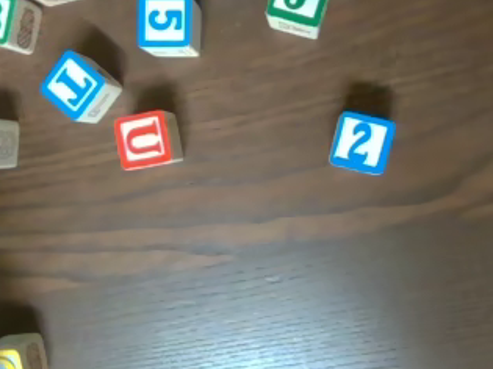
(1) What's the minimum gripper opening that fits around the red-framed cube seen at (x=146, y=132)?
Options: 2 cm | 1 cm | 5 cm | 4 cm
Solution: 4 cm
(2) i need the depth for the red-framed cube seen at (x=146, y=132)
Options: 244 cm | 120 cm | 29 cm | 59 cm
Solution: 29 cm
